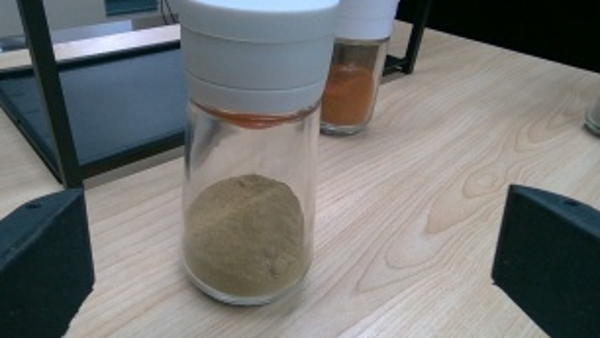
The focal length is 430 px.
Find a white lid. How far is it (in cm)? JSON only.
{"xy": [257, 20], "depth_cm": 13.9}
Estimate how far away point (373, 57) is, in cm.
33.5
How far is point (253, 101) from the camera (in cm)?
15.5
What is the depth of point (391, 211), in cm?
29.2
